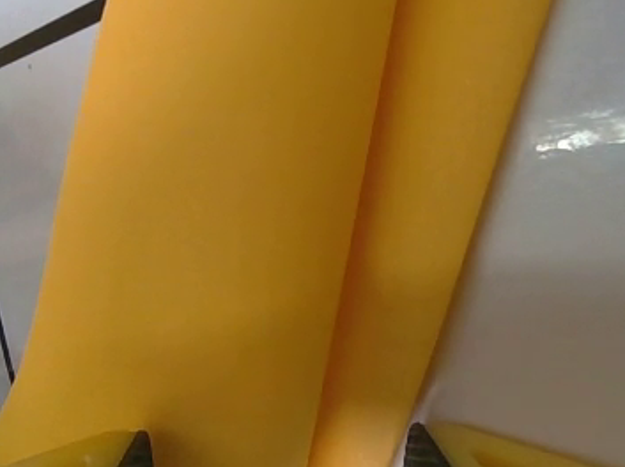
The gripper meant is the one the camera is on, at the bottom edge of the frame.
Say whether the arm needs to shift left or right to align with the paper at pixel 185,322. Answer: left
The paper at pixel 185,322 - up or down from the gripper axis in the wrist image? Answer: up
